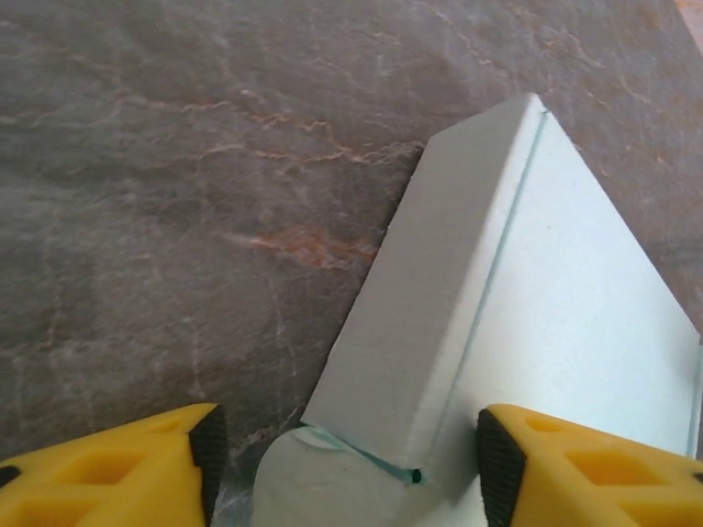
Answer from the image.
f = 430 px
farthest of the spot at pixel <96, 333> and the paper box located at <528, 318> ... paper box located at <528, 318>
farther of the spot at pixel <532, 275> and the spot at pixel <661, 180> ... spot at pixel <661, 180>
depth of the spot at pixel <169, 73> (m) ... 0.099
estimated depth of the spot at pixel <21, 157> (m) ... 0.081
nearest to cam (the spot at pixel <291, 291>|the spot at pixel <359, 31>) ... spot at pixel <291, 291>
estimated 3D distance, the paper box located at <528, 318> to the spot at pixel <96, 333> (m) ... 0.100
